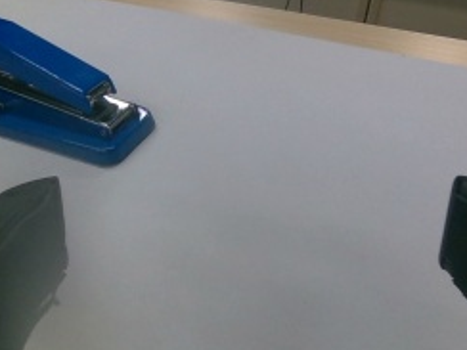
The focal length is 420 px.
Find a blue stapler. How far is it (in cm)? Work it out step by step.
Position in the image: (35, 94)
Opposite edges: (24, 141), (55, 46)
Size in the image = √((55 - 24)² + (141 - 46)²) = 100 px
Actual size ≈ 5.8 cm
Depth = focal length × actual size / size in the image = 420 × 5.8 / 100 = 24.4 cm
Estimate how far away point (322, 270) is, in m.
0.176
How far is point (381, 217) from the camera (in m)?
0.198
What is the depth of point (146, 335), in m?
0.156
